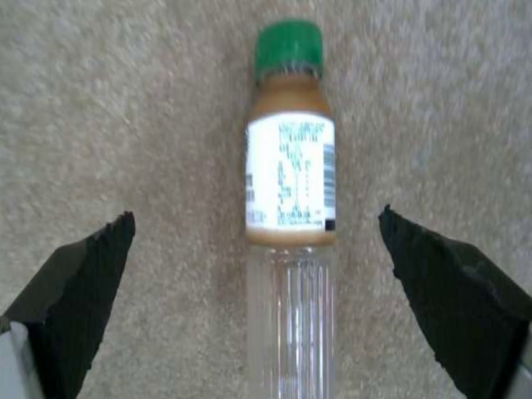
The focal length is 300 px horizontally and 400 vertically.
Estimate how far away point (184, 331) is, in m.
0.22
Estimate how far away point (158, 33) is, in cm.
20.8
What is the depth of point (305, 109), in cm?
17.1
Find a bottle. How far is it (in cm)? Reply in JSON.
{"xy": [290, 132], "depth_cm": 17.2}
